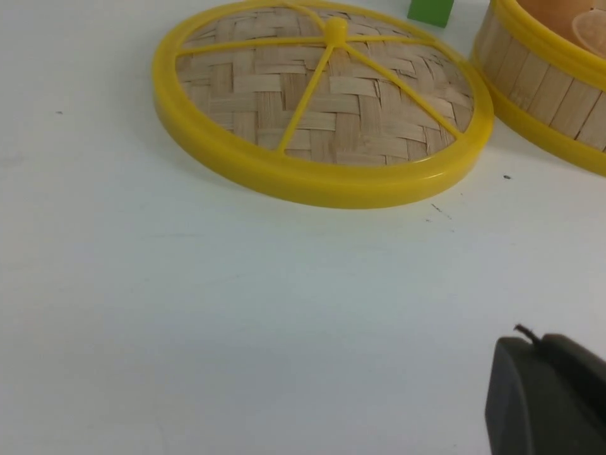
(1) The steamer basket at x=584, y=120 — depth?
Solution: I'd estimate 35.9 centimeters.
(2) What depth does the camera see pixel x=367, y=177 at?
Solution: It's about 30.4 centimeters away.
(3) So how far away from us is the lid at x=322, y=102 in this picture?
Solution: I'd estimate 32.9 centimeters.
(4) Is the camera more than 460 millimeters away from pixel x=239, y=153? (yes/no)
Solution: No
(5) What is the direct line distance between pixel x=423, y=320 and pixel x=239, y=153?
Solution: About 12.7 centimeters apart.
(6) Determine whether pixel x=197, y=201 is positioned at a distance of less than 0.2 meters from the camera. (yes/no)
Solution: No
